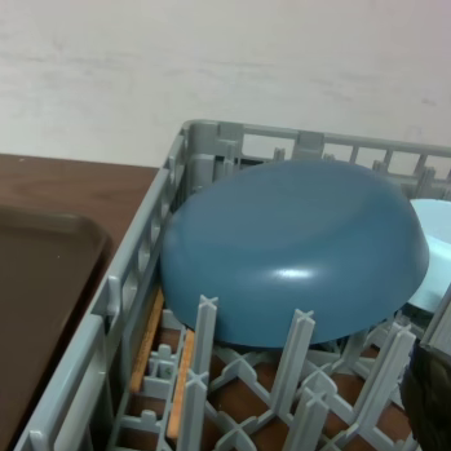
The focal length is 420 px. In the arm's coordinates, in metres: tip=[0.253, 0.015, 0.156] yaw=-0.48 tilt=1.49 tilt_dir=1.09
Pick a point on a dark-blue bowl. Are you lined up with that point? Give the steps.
Dark-blue bowl: pixel (295, 237)
Going straight down, the gripper lands: below the picture
Offset right in the picture ~ 0.066 m
Offset up in the picture ~ 0.159 m
Picture right, in the arm's axes = (cos(yaw), sin(yaw)) = (cos(-0.48), sin(-0.48)) = (0.887, -0.462)
Picture up, in the arm's axes = (-sin(yaw), cos(yaw)) = (0.462, 0.887)
Move = offset right * picture right + offset up * picture up = 0.066 * (0.887, -0.462) + 0.159 * (0.462, 0.887) = (0.132, 0.111) m
New position = tip + move = (0.253, 0.015) + (0.132, 0.111) = (0.385, 0.126) m
Length of the move = sqrt(0.132**2 + 0.111**2) = 0.172 m
Lined up (within 0.02 m)? 0.172 >= 0.02, so no
